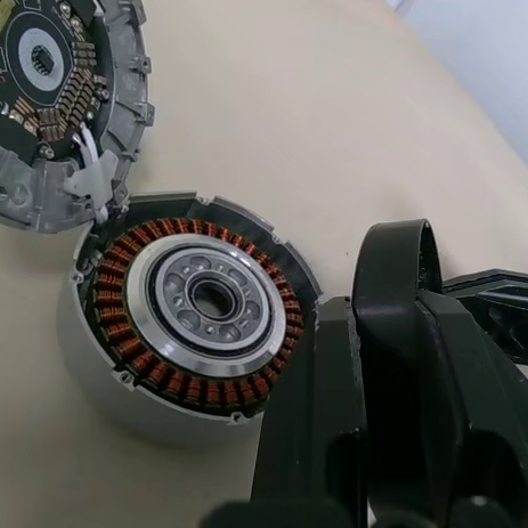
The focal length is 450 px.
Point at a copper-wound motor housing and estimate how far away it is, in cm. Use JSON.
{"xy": [187, 305], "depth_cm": 14.7}
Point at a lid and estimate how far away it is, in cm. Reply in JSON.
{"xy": [58, 111], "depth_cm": 12.2}
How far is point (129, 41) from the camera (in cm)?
14.6
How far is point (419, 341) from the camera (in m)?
0.09
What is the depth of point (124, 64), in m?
0.14
